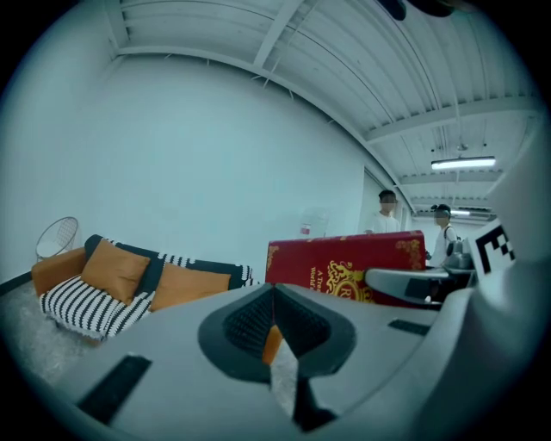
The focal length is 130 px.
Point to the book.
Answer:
[344,263]

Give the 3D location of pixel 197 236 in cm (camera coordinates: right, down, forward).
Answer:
(-61.6, 12.0, 94.5)

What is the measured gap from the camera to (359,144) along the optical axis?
1.783 metres

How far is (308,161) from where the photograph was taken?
4.414ft

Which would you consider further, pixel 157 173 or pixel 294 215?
pixel 294 215

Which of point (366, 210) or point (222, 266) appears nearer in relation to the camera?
point (222, 266)

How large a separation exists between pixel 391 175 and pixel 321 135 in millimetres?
2079

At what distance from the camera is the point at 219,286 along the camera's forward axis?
826mm

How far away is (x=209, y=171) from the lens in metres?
0.950

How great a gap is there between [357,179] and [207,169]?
200.5cm

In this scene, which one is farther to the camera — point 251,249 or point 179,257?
point 251,249

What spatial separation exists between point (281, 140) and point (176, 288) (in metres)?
1.523

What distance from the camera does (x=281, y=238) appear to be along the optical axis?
4.124ft

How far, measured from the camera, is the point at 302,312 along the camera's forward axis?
72 mm

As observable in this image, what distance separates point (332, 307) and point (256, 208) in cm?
110.3

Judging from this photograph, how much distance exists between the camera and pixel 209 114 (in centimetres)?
88.7

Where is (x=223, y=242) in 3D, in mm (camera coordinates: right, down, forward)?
(-429, 176, 1034)

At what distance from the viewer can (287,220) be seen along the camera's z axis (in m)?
1.271
